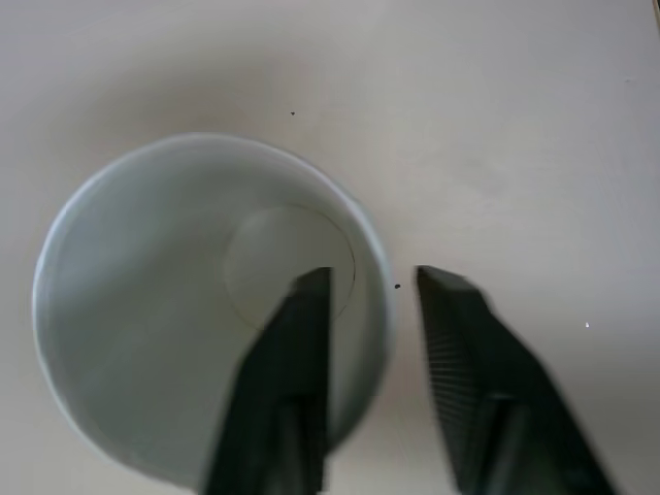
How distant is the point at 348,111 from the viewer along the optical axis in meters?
0.166

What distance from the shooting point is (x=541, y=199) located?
0.512 ft

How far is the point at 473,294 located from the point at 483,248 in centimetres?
8.4

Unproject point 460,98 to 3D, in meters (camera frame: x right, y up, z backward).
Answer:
(0.051, 0.060, -0.160)

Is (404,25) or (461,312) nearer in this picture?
(461,312)

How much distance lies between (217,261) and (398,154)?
83mm

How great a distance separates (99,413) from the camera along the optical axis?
83mm

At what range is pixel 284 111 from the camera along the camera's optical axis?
0.551 ft

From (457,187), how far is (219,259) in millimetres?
97

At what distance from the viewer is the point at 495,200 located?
0.521ft

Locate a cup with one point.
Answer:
(156, 330)

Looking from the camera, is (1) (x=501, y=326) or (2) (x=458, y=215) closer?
(1) (x=501, y=326)

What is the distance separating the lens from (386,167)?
16.4 centimetres

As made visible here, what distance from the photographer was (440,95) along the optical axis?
0.528ft

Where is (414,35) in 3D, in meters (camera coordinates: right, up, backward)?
(0.033, 0.086, -0.162)

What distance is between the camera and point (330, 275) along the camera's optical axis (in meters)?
0.093

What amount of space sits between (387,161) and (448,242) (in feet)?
0.134

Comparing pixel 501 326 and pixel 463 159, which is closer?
pixel 501 326
